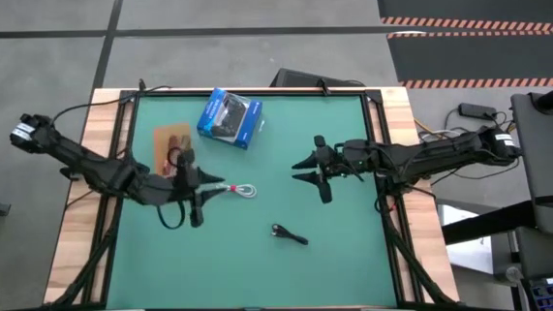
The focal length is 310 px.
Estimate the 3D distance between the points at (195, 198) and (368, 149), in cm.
42.5
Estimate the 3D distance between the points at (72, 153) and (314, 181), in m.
0.598
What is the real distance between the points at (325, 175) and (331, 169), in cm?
6.8
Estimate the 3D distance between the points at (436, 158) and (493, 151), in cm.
12.8
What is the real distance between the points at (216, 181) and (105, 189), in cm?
36.3
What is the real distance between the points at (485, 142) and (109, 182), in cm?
89.0
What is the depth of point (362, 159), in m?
0.724
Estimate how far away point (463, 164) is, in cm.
79.6
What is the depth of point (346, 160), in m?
0.808
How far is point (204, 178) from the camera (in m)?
0.753
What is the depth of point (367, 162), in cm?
74.1
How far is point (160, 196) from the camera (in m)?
0.617
